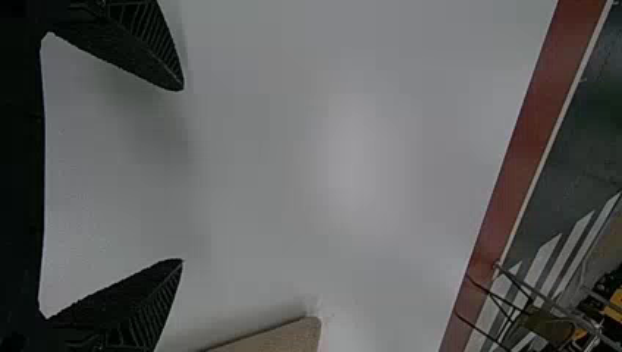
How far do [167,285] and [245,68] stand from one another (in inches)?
5.21

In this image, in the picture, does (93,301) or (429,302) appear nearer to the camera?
(93,301)

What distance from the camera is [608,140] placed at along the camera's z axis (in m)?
3.35

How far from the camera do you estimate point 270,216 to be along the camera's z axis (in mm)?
261

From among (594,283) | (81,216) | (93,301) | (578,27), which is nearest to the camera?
(93,301)

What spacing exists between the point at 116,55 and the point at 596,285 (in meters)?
9.34

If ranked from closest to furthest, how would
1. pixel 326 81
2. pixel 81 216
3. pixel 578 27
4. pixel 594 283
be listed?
pixel 81 216 → pixel 326 81 → pixel 578 27 → pixel 594 283

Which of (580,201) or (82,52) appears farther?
(580,201)

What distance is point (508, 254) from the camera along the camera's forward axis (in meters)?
3.21

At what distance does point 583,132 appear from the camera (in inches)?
114.01

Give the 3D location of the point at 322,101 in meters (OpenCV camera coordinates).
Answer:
(0.008, -0.055, 0.239)

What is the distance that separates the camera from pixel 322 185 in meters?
0.28

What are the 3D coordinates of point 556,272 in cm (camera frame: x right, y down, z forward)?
(360.4, 143.1, 461.5)

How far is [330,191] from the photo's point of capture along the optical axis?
28.5 cm

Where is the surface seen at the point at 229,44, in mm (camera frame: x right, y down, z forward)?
(-48, -77, 187)

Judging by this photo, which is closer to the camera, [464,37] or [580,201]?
[464,37]

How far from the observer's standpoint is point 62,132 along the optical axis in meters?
0.16

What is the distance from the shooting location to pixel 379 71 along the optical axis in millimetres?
255

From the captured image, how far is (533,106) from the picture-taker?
2.24 m

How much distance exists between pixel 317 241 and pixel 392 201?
9.6 centimetres

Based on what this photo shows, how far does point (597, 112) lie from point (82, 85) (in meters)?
3.88

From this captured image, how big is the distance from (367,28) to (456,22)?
0.10m
